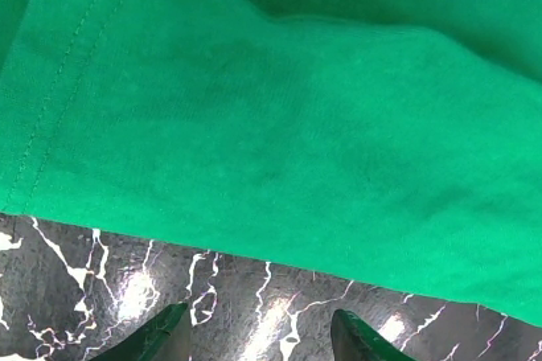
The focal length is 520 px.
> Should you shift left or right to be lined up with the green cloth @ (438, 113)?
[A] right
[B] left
[A]
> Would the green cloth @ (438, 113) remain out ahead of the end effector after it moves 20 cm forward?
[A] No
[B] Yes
[A]
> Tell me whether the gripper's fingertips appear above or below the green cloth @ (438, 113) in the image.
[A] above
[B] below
[B]
